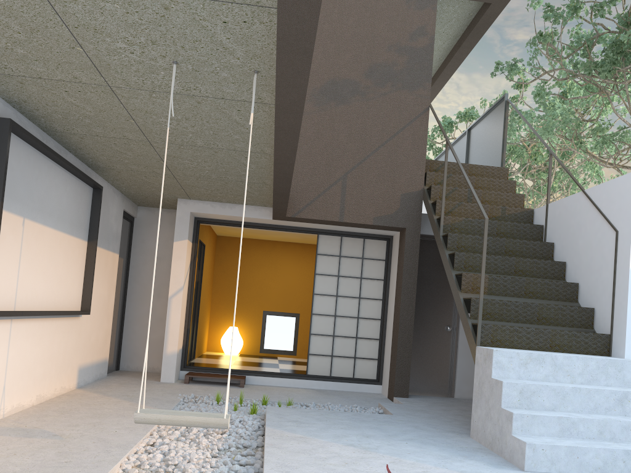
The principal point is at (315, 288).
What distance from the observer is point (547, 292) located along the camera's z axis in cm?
500

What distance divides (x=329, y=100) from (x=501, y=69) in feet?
9.16

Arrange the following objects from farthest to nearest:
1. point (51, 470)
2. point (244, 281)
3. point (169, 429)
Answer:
point (244, 281), point (169, 429), point (51, 470)

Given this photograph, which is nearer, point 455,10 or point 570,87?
point 455,10

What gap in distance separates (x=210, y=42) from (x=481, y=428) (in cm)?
326

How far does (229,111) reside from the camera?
346 cm

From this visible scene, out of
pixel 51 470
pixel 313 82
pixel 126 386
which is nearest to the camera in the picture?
pixel 51 470

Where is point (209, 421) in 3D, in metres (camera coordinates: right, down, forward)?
(-0.53, 0.66, 2.70)

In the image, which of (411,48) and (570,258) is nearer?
(570,258)

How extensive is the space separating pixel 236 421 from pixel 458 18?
6406 millimetres

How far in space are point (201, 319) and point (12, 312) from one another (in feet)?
15.7

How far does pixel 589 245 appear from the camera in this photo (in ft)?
16.2

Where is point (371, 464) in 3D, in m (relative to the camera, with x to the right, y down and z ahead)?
(0.34, 1.07, 3.30)

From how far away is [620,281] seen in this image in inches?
175

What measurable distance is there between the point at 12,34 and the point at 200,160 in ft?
6.90

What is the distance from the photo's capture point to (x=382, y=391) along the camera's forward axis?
6890 mm

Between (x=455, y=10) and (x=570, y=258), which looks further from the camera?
(x=455, y=10)

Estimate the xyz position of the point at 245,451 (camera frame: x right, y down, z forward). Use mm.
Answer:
(-470, 1102, 3657)

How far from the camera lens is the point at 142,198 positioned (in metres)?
6.69

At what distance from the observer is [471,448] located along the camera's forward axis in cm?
398

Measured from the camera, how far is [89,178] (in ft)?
16.5

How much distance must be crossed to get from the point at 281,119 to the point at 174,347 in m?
3.97

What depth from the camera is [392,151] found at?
642cm
